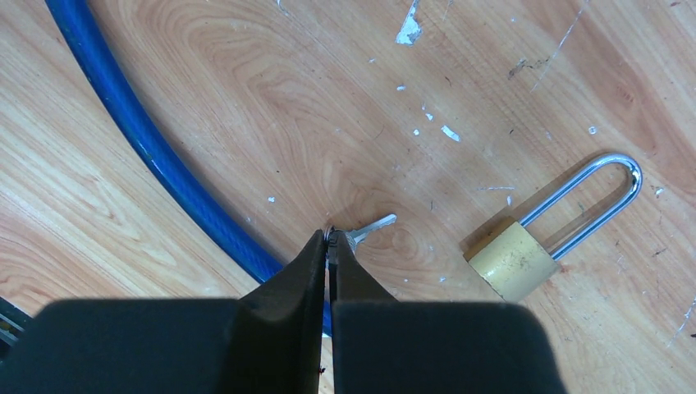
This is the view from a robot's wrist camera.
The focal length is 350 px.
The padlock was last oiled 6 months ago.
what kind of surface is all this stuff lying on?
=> A scuffed, light-brown wood-grain surface with pale chips and scratches.
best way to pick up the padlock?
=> Grip the brass body across two opposite flat sides, so the long shackle stays clear of the fingers.
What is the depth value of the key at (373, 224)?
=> Roughly 153 millimeters.
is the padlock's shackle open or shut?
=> Looks shut, both legs in the body.
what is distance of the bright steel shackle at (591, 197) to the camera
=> Roughly 144 millimeters.
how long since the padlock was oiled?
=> 6 months
